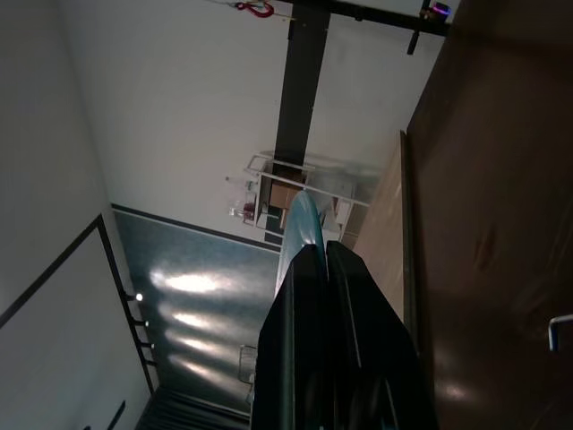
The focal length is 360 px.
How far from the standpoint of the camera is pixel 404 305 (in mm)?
419

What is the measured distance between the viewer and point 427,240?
44.5cm

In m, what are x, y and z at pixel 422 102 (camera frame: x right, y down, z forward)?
(0.279, -0.220, 0.744)

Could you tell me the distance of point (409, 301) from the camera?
0.423m

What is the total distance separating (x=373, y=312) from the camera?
0.070m

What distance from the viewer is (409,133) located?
76.9cm

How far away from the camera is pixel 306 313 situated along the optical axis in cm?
7.1

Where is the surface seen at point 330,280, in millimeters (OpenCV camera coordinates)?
(10, 17, 85)

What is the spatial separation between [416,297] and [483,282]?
16.2 centimetres

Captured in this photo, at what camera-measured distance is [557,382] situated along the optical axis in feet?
0.576

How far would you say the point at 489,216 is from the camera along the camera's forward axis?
293 millimetres

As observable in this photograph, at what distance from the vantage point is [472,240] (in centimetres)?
31.4

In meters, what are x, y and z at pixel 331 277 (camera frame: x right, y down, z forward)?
(0.010, 0.016, 0.085)
